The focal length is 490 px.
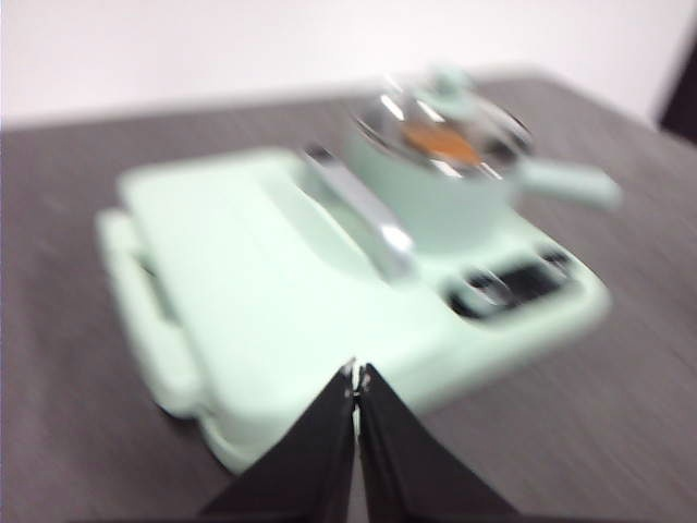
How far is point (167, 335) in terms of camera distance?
0.295 m

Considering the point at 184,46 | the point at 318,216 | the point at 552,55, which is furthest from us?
the point at 552,55

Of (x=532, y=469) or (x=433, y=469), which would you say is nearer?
(x=433, y=469)

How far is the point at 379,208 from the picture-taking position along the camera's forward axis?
34.8 cm

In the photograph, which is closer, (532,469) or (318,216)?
(532,469)

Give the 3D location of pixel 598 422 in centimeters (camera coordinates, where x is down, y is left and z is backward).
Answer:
(12.5, -18.8, -38.8)

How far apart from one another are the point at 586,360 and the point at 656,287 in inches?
6.59

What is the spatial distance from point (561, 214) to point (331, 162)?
0.369 meters

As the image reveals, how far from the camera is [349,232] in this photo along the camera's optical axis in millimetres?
376

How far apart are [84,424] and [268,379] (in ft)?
0.493

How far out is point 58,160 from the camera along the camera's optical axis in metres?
0.566

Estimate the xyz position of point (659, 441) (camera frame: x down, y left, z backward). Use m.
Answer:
(0.138, -0.232, -0.380)

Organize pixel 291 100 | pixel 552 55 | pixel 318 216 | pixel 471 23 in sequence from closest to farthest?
pixel 318 216, pixel 291 100, pixel 471 23, pixel 552 55

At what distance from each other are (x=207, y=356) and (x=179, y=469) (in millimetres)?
91

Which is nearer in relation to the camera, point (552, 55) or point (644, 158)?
point (644, 158)

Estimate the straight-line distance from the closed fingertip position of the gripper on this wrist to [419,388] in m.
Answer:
0.217

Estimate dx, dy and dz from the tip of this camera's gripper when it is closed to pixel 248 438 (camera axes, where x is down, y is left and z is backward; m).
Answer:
(0.066, 0.059, -0.145)

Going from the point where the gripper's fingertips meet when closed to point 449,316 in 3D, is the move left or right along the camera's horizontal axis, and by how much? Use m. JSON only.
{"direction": "right", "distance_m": 0.061}

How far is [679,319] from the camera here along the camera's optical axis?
1.637 ft

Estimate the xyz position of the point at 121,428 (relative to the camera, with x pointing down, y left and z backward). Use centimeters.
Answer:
(11.1, 15.7, -33.2)

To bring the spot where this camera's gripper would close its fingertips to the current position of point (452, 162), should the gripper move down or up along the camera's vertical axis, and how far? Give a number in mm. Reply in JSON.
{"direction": "up", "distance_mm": 105}

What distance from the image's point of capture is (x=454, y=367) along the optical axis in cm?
34.2

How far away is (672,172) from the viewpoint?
77.1 cm

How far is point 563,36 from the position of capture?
1.093 metres

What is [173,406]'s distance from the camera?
0.903 ft

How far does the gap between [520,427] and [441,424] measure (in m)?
0.061

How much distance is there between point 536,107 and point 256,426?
2.708 ft
